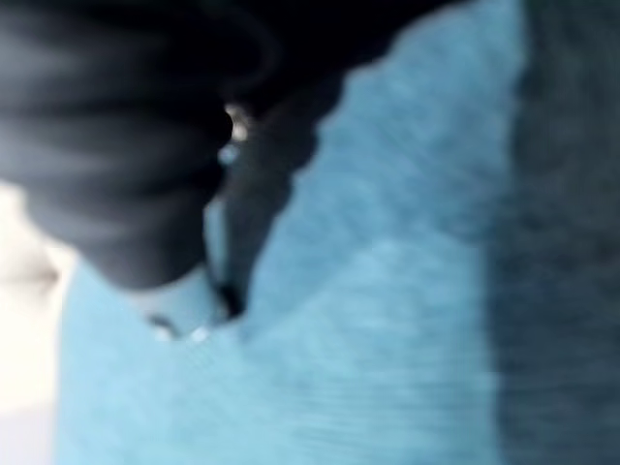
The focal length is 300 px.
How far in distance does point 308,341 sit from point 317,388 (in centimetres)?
1.5

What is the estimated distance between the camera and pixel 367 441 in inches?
3.44

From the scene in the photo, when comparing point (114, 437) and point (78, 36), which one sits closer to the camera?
point (78, 36)

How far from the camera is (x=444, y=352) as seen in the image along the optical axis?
85 mm

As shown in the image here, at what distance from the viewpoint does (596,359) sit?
0.069 metres

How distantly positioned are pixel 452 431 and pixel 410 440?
1.1cm

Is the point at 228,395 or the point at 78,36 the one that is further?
the point at 228,395

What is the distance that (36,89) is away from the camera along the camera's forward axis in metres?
0.066

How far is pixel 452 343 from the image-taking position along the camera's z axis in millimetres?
85

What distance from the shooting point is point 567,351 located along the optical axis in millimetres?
72

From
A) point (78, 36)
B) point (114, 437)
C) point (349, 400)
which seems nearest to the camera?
point (78, 36)

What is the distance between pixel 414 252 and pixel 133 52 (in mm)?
90

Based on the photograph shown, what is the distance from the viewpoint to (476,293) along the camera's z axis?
0.086 meters

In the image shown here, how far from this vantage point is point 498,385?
7.7 centimetres

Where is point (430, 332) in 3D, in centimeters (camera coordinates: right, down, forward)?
(3.9, 2.4, 8.8)

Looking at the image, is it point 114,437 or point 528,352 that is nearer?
point 528,352

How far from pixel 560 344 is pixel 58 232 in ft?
0.439

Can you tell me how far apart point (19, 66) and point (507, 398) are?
13.3 cm

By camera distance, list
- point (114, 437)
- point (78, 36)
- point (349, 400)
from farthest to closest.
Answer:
1. point (114, 437)
2. point (349, 400)
3. point (78, 36)

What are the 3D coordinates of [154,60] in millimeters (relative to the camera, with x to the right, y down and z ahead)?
(-33, -43, 71)

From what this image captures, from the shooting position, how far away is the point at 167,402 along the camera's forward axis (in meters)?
0.124

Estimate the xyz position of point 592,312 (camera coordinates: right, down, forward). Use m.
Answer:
(0.070, 0.015, 0.072)

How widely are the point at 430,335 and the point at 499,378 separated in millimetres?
18
